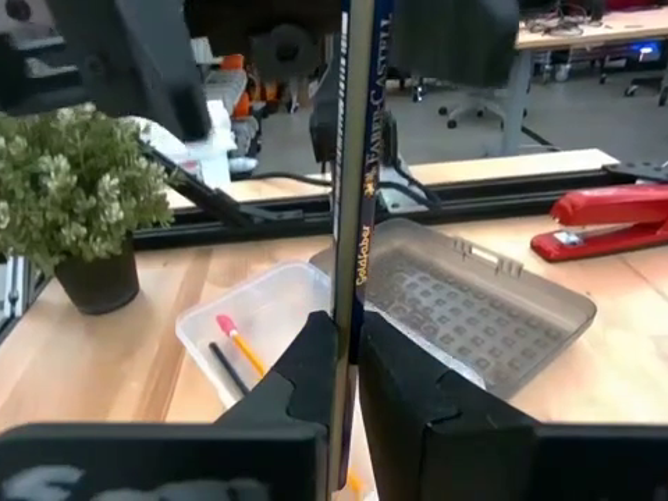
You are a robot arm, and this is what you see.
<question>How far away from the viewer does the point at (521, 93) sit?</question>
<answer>263.7 cm</answer>
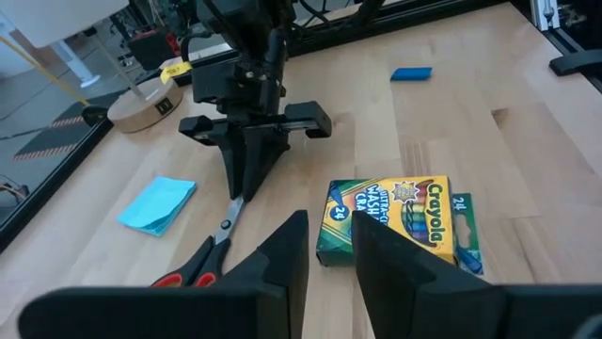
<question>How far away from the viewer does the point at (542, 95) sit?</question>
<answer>30.2 cm</answer>
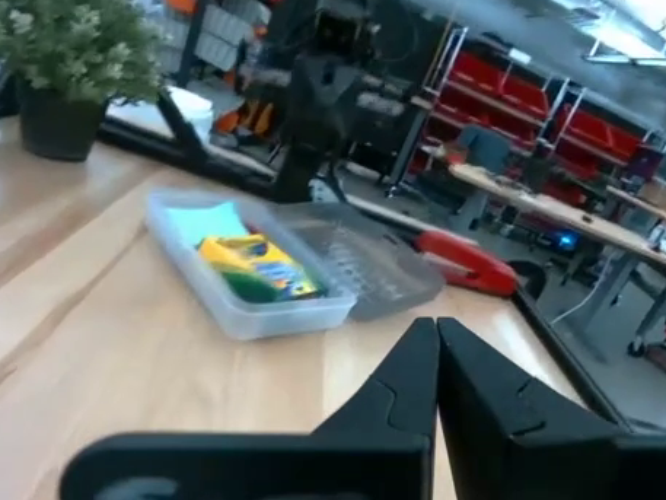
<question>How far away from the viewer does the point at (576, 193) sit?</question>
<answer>385.7 cm</answer>
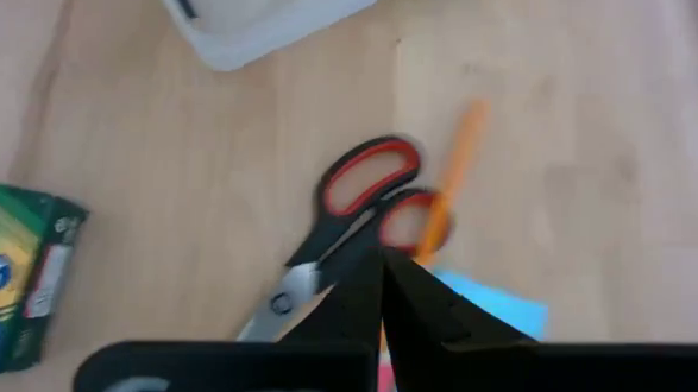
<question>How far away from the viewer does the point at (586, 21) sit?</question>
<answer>30.9 cm</answer>
